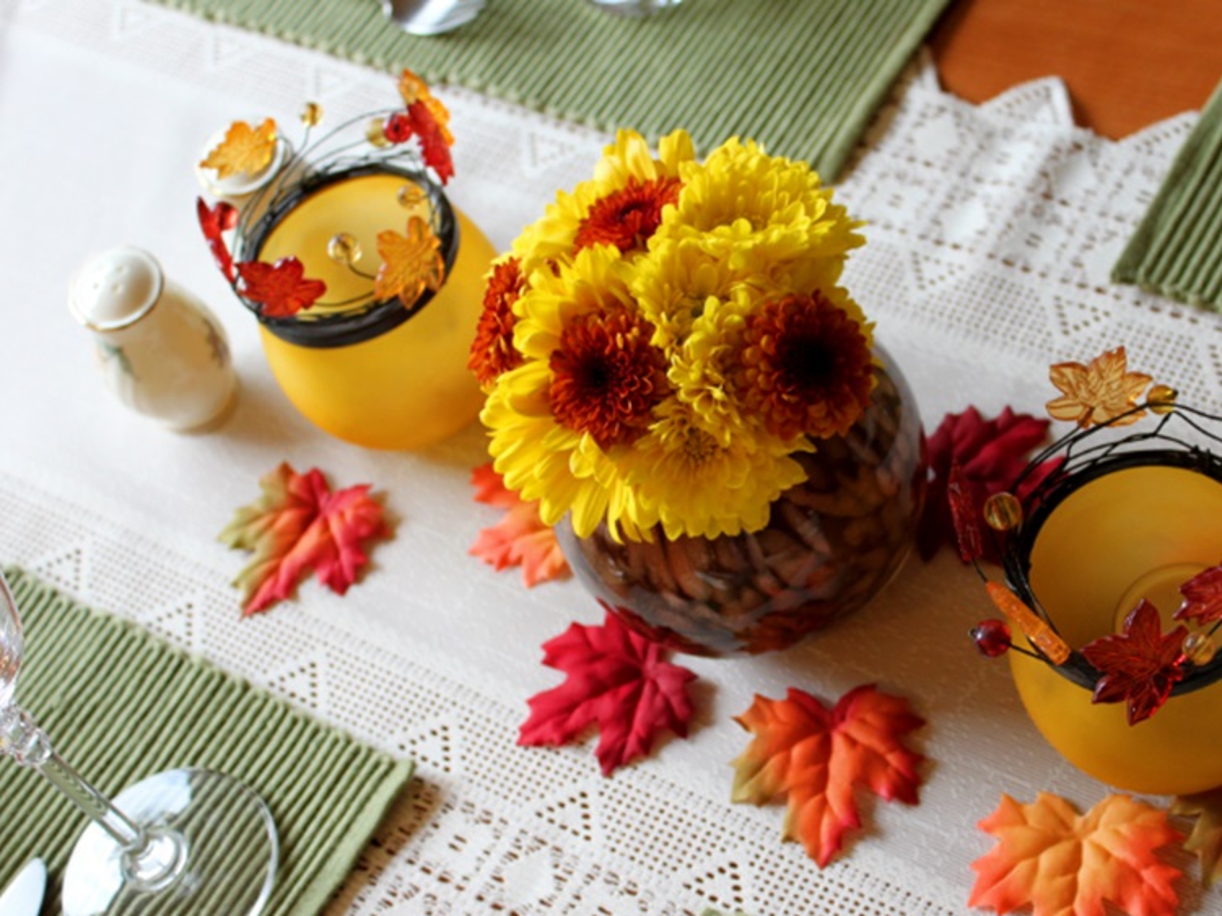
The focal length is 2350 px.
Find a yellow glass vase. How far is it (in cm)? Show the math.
Pixel: (1152, 562)
Opposite edges: (1117, 458), (1204, 789)
Apparent span = sqrt((1204 - 1117)^2 + (789 - 458)^2) = 342 px
Physical span ≈ 12.7 cm
Depth = focal length * physical span / apparent span = 2350 * 12.7 / 342 = 87.3 cm
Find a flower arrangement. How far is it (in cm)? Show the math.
Pixel: (674, 340)
Opposite edges: (541, 510), (807, 168)
Apparent span = sqrt((807 - 541)^2 + (510 - 168)^2) = 433 px
Physical span ≈ 15.2 cm
Depth = focal length * physical span / apparent span = 2350 * 15.2 / 433 = 82.5 cm
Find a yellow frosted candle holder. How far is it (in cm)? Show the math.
Pixel: (373, 335)
Opposite edges: (347, 173), (402, 446)
Apparent span = sqrt((402 - 347)^2 + (446 - 173)^2) = 278 px
Physical span ≈ 11.9 cm
Depth = focal length * physical span / apparent span = 2350 * 11.9 / 278 = 100.6 cm
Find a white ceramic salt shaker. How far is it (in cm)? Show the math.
Pixel: (153, 339)
Opposite edges: (90, 259), (215, 418)
Apparent span = sqrt((215 - 90)^2 + (418 - 259)^2) = 202 px
Physical span ≈ 8.9 cm
Depth = focal length * physical span / apparent span = 2350 * 8.9 / 202 = 103.5 cm
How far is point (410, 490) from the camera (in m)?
1.043
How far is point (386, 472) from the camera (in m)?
1.050
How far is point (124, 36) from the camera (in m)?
1.244
